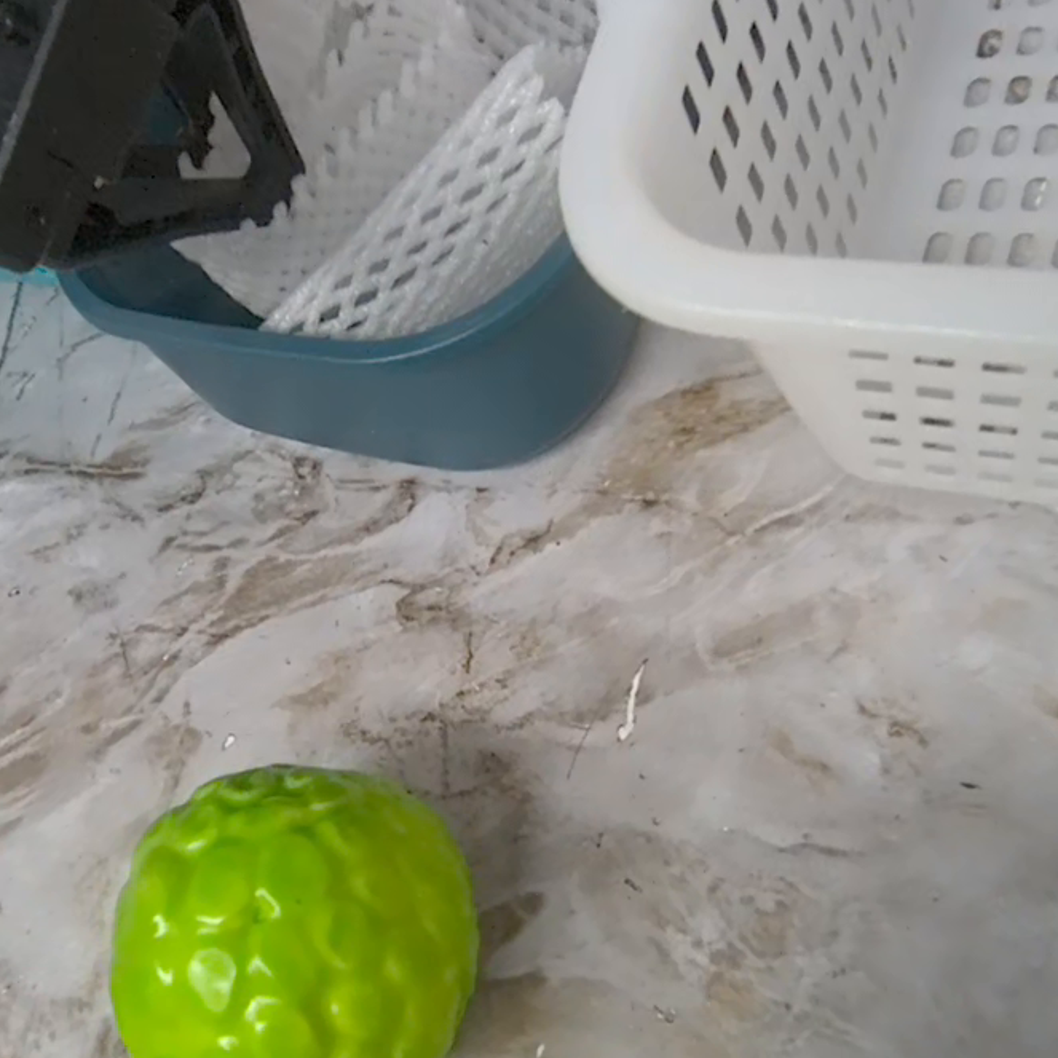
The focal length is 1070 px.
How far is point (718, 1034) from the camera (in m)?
0.220
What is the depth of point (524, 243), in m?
0.255
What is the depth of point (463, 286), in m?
0.261
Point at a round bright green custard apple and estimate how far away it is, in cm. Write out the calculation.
Position in the image: (296, 935)
Opposite edges: (118, 903), (461, 1017)
Span in pixels = sqrt((461 - 118)^2 + (1017 - 903)^2) = 361 px
True span ≈ 6.8 cm
Distance from the camera = focal length * true span / span in pixels = 1070 * 6.8 / 361 = 20.2 cm
